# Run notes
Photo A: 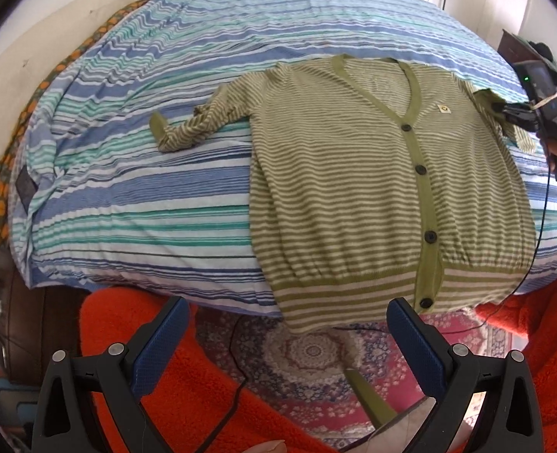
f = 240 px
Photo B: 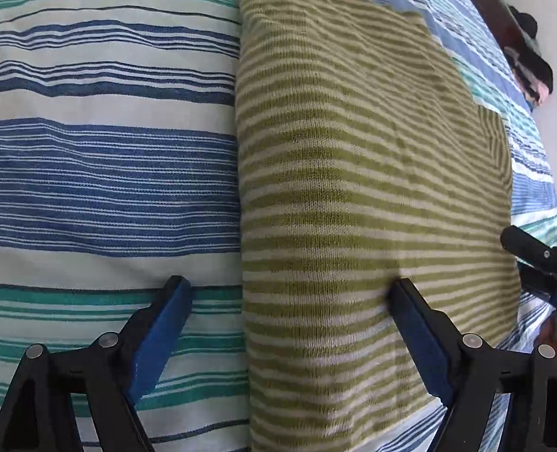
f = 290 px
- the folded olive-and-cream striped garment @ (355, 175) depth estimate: 102 millimetres
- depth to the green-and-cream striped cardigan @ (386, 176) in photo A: 253 millimetres
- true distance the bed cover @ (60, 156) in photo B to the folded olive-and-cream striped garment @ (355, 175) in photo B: 111 millimetres
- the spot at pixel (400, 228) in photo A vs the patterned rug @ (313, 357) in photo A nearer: the spot at pixel (400, 228) in photo A
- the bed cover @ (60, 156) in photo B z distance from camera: 82 millimetres
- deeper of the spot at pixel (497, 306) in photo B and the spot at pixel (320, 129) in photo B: the spot at pixel (497, 306) in photo B
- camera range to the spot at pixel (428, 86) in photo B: 163 millimetres
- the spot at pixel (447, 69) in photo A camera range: 362 millimetres
